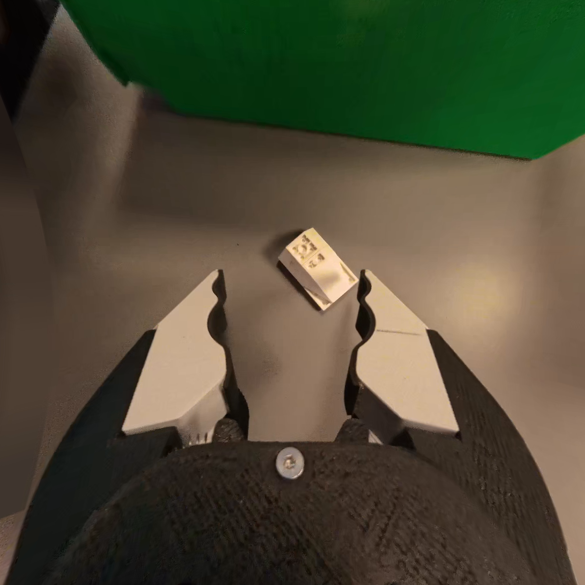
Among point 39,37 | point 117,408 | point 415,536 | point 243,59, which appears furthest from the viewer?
point 39,37

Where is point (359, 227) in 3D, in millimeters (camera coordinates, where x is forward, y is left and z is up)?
(175, -48, 46)

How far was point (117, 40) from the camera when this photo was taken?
0.127 meters

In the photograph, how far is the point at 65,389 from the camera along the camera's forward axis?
0.573 feet

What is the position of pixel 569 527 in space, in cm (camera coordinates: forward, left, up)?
(15.5, -17.5, -14.8)

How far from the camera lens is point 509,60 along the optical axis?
0.105 meters

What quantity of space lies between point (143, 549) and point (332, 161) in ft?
0.667

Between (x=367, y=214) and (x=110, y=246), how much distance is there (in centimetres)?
19.0

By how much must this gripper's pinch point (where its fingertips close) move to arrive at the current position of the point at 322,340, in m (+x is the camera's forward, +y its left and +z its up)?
(0.017, -0.021, -0.047)

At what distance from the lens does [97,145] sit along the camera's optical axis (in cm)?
18.8

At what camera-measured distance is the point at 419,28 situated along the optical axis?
0.098 m

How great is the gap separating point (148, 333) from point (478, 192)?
21.9cm

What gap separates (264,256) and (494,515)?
15.8 cm

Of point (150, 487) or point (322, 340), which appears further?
point (322, 340)

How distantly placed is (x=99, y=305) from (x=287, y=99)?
18.9 centimetres

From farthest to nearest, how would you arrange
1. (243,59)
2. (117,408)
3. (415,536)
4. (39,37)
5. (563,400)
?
1. (39,37)
2. (563,400)
3. (243,59)
4. (117,408)
5. (415,536)

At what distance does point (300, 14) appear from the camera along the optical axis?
0.100 metres

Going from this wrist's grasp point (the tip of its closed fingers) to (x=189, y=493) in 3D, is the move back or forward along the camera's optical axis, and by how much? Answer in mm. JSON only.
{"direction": "back", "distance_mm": 107}

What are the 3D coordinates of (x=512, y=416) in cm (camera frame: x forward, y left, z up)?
(16.2, -14.5, -8.2)

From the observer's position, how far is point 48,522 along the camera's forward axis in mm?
45

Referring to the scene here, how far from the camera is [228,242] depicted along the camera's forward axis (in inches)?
7.02

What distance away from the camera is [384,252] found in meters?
0.173

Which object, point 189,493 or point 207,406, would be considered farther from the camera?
point 207,406

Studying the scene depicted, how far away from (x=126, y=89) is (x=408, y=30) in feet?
0.669

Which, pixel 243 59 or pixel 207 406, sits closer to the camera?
pixel 207 406

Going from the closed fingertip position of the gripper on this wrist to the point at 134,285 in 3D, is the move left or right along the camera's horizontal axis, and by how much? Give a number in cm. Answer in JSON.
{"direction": "left", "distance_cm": 11.5}

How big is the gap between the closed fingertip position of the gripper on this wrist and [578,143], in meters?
0.221
